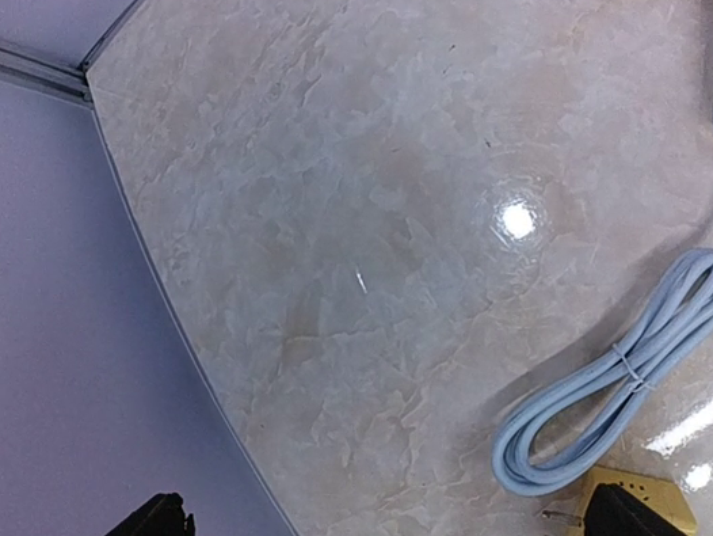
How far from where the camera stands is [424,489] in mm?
288

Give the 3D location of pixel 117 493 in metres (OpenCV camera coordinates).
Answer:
(-0.169, 0.155, 0.281)

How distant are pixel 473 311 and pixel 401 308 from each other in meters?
0.046

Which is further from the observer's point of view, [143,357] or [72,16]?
[72,16]

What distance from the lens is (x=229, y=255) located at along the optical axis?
0.358 m

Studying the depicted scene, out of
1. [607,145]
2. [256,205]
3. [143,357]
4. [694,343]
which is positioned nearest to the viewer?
[694,343]

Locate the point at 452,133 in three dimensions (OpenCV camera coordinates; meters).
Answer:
(0.059, -0.085, 0.290)

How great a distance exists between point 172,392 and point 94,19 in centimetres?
42.1

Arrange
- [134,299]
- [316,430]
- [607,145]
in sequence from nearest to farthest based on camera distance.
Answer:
[607,145] → [316,430] → [134,299]

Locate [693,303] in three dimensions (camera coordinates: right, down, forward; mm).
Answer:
(168, 16, 198)

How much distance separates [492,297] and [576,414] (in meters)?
0.087

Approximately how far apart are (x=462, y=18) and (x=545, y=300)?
193mm

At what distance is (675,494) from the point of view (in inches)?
8.02

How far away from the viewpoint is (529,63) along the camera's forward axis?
270 millimetres

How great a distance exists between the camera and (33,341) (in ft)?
0.974

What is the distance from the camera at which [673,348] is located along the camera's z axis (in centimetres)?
20.9

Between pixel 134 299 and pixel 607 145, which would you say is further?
pixel 134 299

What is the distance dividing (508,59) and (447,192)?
0.096 metres

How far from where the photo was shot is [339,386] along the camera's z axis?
1.035ft

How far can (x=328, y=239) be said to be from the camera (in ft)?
1.058

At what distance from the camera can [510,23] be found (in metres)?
0.275

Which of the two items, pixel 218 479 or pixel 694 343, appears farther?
pixel 218 479

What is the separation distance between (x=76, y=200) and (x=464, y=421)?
1.326 ft
